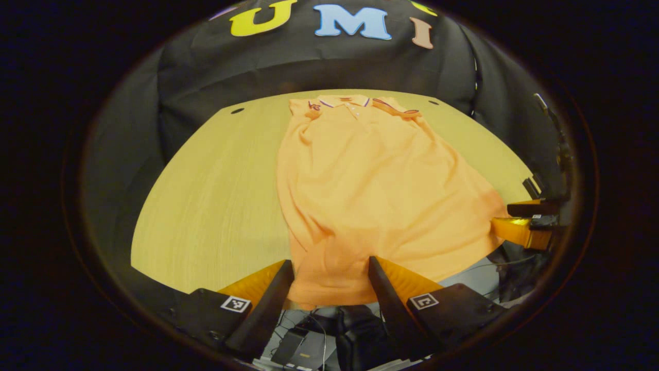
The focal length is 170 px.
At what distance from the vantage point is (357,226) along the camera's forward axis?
172mm

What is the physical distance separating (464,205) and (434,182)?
6.5 cm

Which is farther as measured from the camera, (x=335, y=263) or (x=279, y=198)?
(x=279, y=198)

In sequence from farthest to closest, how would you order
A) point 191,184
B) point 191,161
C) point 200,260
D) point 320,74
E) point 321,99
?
1. point 320,74
2. point 321,99
3. point 191,161
4. point 191,184
5. point 200,260

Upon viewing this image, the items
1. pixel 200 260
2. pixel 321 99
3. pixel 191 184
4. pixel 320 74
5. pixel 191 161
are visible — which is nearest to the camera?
pixel 200 260

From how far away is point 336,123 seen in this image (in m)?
0.357

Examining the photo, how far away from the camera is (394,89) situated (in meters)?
0.714

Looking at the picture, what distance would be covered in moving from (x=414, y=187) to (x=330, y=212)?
5.10 inches

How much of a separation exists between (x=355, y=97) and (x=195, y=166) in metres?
0.560

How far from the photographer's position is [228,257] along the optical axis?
0.493 feet

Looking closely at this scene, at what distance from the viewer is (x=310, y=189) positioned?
0.713 ft

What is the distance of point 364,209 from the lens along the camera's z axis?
0.192 meters

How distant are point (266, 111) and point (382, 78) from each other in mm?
645

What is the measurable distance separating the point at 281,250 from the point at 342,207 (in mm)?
90

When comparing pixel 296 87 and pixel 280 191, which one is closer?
pixel 280 191

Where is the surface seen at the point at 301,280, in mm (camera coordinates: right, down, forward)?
(-26, 98, 133)

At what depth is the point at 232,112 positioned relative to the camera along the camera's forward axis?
1.748 ft

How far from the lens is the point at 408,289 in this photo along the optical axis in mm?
81

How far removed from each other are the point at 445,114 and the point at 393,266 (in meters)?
0.689

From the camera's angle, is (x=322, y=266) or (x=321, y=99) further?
(x=321, y=99)

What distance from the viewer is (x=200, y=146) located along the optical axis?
35.1 centimetres

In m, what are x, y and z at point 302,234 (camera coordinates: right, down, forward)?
(-0.029, 0.056, 0.172)

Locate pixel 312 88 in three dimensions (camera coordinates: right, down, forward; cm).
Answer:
(-8.2, -56.9, 67.9)
